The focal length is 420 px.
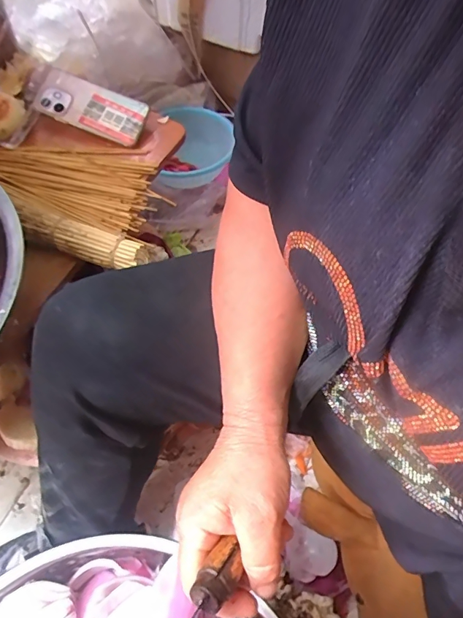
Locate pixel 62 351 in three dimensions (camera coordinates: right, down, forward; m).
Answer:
(-0.130, 0.032, 0.320)

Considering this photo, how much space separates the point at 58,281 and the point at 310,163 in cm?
42.0

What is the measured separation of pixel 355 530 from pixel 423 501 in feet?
0.746

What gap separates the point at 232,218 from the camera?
0.350 metres

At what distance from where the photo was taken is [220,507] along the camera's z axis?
0.875ft

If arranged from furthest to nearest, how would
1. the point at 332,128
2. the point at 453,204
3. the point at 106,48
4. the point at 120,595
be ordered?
the point at 106,48, the point at 120,595, the point at 332,128, the point at 453,204

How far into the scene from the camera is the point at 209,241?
967 mm

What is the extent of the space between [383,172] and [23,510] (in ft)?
2.399

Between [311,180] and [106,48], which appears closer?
[311,180]

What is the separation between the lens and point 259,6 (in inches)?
32.94

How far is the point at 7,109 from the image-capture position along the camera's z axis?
689 millimetres

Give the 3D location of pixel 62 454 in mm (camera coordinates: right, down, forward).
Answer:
(-162, 140, 398)

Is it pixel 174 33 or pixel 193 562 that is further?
pixel 174 33

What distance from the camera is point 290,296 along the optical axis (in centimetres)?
32.3

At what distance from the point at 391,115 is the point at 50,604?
423mm

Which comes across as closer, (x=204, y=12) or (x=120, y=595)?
(x=120, y=595)

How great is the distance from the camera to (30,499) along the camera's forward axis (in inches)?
26.50

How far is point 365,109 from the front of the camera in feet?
0.655

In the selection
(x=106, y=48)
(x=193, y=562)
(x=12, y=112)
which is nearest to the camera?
(x=193, y=562)

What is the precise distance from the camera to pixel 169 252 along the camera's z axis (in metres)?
0.706

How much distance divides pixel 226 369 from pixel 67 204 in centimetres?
39.4

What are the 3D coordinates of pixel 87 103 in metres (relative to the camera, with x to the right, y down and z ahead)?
(-0.242, -0.345, 0.697)

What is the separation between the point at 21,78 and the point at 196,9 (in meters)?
0.409
